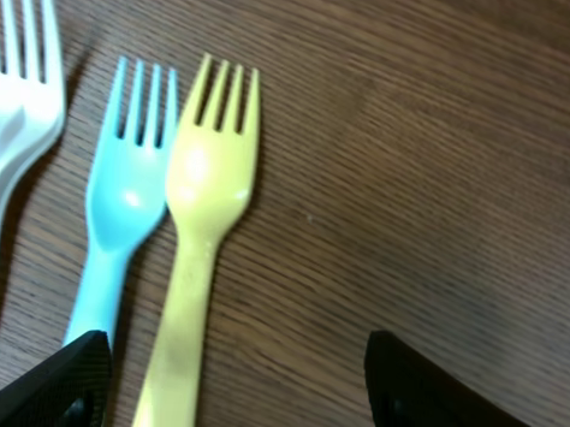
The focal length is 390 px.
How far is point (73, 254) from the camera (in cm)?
12.8
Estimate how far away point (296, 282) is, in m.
0.129
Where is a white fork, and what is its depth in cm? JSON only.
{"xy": [21, 112], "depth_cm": 12.3}
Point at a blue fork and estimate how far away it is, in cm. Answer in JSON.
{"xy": [125, 187], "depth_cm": 12.1}
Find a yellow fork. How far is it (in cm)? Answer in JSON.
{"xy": [211, 172], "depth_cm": 11.6}
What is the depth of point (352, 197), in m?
0.128
